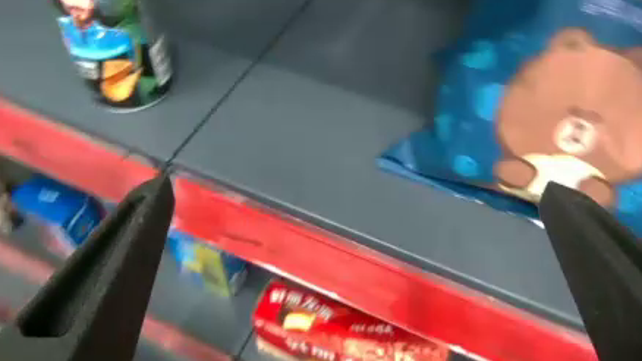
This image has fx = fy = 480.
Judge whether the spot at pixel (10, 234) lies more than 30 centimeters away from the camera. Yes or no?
yes
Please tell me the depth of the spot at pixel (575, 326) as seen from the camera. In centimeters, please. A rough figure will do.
26
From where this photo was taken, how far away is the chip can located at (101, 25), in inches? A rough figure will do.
12
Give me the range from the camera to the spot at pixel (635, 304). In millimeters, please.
81
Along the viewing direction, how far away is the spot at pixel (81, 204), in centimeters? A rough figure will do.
66
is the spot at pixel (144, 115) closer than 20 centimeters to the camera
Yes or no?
no
